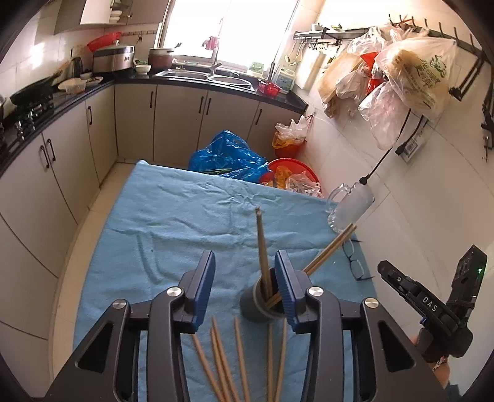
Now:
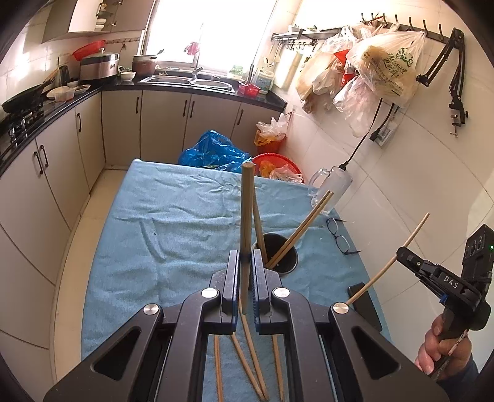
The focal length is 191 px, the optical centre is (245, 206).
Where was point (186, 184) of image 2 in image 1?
[191, 194]
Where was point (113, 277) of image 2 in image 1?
[105, 295]
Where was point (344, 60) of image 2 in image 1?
[371, 64]
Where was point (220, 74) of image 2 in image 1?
[240, 71]
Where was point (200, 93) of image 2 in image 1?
[218, 90]
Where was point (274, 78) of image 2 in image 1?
[296, 78]
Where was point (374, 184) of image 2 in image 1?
[395, 202]
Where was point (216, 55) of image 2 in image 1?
[235, 51]
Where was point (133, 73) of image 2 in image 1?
[148, 66]
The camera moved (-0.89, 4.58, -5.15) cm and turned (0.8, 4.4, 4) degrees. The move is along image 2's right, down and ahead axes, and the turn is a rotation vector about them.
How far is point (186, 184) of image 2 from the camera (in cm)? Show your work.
Same point in image 1: (191, 194)
Lens distortion: small
Without the rotation = (191, 194) rotated by (-0.8, -4.4, -4) degrees = (174, 201)
Disparity in y = 201 - 184 = 17 px
Pixels from centre = 201 - 206 = -5 px
Depth = (focal length × move down - pixels from centre × move ahead) / disparity = (191 × 4.58 - (-5) × (-5.15)) / 17 = (874.78 - 25.75) / 17 = 849.03 / 17 = 49.9 cm
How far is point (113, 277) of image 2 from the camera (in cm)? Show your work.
Same point in image 1: (105, 295)
Lens distortion: too large to triangulate
Depth ≈ 26.7 cm
